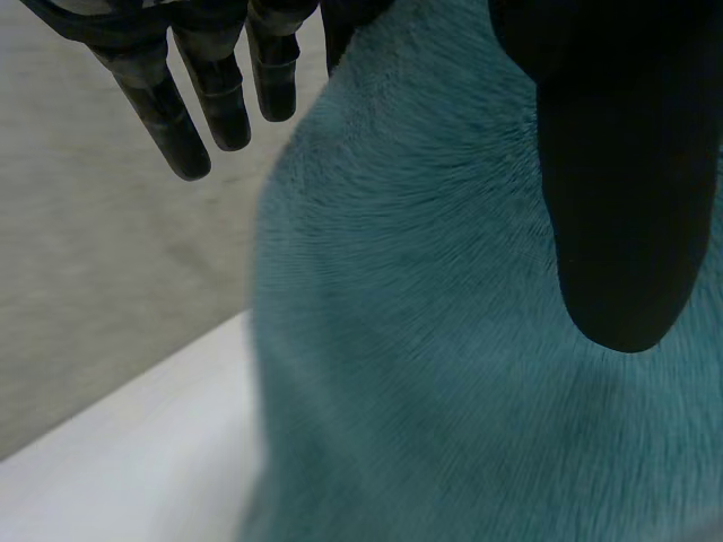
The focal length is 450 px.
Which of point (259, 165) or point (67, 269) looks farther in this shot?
point (259, 165)

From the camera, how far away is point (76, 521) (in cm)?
33.4

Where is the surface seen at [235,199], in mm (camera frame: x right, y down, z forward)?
(-178, -106, 620)

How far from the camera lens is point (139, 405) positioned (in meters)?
0.468

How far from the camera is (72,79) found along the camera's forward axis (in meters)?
0.501

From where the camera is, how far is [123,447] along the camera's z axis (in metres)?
0.408

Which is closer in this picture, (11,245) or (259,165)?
(11,245)

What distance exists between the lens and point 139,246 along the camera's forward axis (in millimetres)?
540

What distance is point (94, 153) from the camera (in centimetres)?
51.2

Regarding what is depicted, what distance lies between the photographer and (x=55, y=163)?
489mm

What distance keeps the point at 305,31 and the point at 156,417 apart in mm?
605

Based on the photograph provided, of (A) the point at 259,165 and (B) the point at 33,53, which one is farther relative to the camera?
(A) the point at 259,165

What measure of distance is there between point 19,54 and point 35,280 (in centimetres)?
24.3

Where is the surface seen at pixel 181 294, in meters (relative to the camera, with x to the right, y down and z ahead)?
(-0.233, 0.025, 0.569)

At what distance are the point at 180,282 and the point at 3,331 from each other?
0.184 meters

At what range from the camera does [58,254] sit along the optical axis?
0.487m

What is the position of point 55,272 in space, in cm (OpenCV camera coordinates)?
(-33.8, -0.2, 48.5)

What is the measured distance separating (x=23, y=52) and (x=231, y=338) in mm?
385

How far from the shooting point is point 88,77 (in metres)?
0.512

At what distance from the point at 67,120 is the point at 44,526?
16.21 inches

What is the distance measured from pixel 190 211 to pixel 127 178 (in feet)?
0.270
